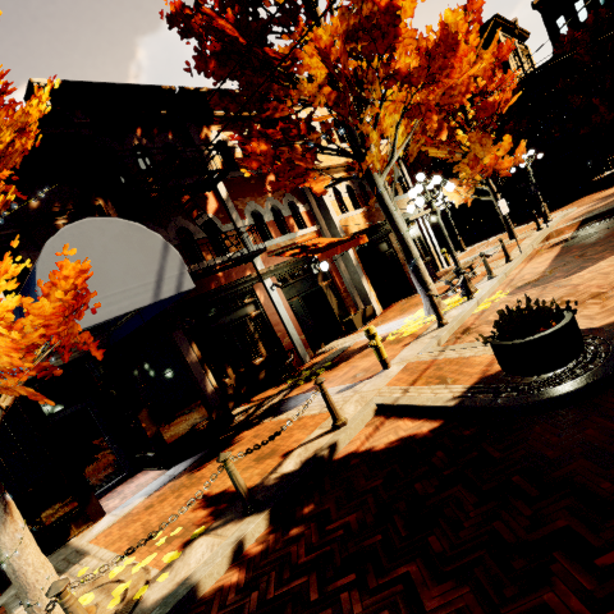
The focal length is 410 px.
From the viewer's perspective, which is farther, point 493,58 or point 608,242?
point 493,58

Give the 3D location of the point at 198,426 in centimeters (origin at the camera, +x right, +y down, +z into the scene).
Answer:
(-257, 287, 958)

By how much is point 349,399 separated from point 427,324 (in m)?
4.03

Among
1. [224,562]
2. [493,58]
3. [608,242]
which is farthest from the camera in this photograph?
[493,58]

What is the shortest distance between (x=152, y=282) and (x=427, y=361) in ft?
16.5

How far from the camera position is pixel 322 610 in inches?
121

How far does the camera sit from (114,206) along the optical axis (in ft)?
31.6

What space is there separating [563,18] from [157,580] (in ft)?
144

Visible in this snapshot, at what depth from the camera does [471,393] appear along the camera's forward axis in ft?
17.6

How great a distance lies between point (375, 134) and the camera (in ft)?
33.6

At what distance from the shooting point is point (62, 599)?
3.48 m

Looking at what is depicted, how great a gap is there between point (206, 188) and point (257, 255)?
2.52m

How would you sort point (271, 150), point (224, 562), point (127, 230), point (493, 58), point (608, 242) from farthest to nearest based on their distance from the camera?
1. point (493, 58)
2. point (608, 242)
3. point (271, 150)
4. point (127, 230)
5. point (224, 562)

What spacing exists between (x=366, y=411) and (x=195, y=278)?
6795mm

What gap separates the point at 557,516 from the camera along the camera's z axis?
292 cm

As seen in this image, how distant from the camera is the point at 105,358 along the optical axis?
867 centimetres

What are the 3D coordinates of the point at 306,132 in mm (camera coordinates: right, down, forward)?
(1, -5184, 12909)

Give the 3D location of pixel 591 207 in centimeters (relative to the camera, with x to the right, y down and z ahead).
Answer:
(1273, -436, 1845)

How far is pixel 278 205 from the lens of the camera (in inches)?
604

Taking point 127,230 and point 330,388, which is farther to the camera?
point 330,388

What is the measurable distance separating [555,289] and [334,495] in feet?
22.9

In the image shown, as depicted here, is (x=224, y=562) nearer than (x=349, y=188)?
Yes

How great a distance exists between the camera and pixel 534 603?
235 cm
